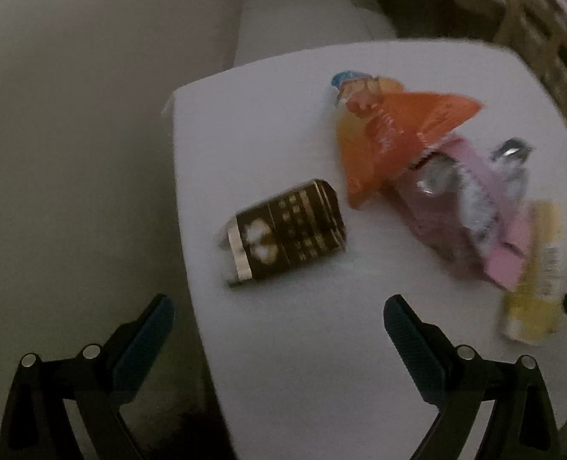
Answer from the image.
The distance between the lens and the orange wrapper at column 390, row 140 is 13.4 cm.
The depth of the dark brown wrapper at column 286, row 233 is 16.8 cm.
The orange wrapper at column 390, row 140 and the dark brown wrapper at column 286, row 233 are 8.6 cm apart.
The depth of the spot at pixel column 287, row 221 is 16.8 cm.
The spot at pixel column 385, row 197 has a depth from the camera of 19.0 cm.
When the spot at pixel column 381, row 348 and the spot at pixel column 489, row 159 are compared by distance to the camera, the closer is the spot at pixel column 489, row 159.
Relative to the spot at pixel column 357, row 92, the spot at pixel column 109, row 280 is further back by 12.2 cm.
